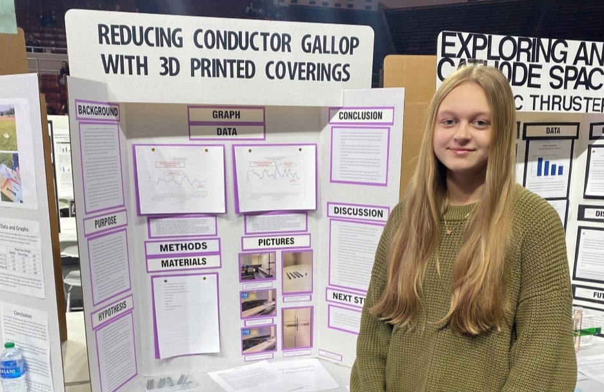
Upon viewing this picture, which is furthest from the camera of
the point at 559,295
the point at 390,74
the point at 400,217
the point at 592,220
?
the point at 592,220

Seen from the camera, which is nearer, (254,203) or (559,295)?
(559,295)

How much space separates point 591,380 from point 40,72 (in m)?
5.60

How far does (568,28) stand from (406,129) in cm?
508

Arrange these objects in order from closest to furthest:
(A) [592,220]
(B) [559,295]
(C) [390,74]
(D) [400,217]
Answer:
(B) [559,295] → (D) [400,217] → (C) [390,74] → (A) [592,220]

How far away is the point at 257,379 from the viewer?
144 centimetres

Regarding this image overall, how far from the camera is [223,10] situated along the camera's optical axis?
18.0 feet

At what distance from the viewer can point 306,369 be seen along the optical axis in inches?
59.4

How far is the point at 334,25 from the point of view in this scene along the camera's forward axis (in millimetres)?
1333

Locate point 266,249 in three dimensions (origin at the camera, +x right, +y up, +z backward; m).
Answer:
(-0.13, -0.20, -1.50)

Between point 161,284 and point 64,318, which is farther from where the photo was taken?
point 64,318

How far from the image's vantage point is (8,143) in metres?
1.11

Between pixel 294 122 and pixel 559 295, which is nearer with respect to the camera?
pixel 559 295

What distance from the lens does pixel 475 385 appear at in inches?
35.2

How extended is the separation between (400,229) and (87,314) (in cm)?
92

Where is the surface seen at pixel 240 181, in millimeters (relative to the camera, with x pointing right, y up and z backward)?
(-217, 52, -1427)

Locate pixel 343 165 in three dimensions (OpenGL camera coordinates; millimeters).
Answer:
(147, 107, -1432)

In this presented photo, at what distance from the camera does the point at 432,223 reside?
3.16 feet

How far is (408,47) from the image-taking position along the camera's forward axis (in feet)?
19.0

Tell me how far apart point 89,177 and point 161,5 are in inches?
195

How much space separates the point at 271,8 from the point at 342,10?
989 millimetres

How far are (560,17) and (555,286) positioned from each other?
5.62 meters

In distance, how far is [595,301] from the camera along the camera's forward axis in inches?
66.8
